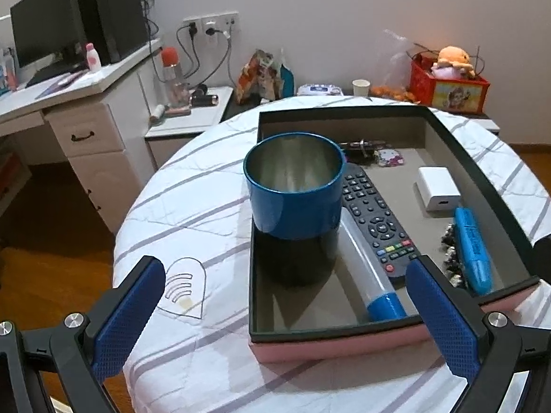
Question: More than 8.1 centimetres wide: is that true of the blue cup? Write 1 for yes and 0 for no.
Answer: 0

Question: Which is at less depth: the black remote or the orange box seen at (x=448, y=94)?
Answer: the black remote

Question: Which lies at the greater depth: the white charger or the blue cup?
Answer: the white charger

